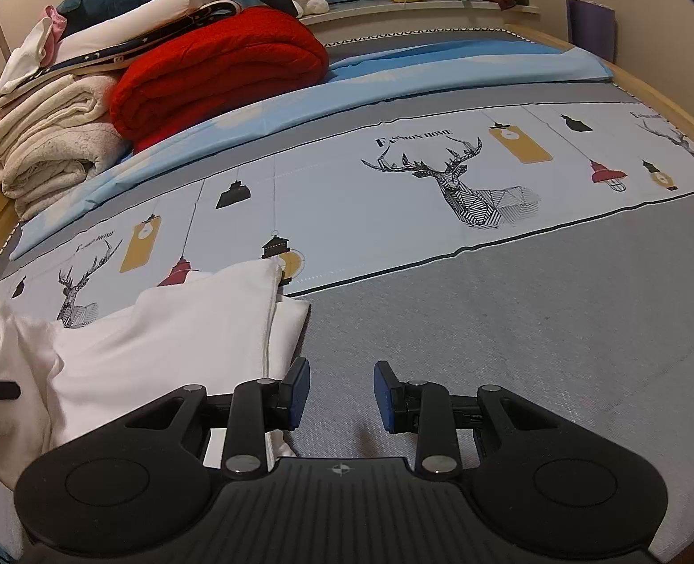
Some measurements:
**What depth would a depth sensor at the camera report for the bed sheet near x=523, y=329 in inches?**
10.1 inches

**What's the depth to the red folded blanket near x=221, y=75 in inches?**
25.4 inches

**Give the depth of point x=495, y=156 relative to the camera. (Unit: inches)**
16.6 inches

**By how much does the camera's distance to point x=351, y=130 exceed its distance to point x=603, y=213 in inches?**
8.7 inches

